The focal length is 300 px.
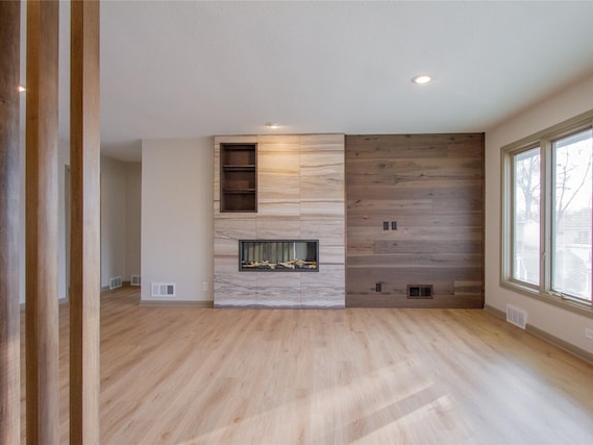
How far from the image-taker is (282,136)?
4426 millimetres

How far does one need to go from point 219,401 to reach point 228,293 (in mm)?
2444

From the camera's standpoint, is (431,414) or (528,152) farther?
(528,152)

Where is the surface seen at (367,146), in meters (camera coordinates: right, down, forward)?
(1.07, -1.14, 4.47)

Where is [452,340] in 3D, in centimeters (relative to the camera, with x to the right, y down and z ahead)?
(165, 124, 311)

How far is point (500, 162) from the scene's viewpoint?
153 inches

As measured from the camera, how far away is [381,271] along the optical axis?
14.5 ft

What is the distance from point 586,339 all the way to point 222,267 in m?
4.13

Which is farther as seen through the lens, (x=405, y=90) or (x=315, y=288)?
(x=315, y=288)

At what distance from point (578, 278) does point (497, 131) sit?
2.14 meters

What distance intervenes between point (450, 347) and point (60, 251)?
5362 mm

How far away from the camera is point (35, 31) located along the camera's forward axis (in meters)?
1.13

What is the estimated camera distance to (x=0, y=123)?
3.86ft

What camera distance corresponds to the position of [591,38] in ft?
6.56

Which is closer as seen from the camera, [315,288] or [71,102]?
[71,102]

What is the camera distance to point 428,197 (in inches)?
172

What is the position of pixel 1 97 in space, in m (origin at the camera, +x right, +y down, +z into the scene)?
(-1.12, -0.48, 1.18)

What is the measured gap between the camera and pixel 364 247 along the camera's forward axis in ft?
14.6

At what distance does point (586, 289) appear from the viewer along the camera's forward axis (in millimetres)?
2681

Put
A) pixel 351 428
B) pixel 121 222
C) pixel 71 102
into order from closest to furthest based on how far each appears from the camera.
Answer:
pixel 71 102, pixel 351 428, pixel 121 222

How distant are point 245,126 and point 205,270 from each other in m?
2.19

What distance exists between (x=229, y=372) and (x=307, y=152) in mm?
3047

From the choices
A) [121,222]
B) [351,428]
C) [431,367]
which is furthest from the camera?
[121,222]
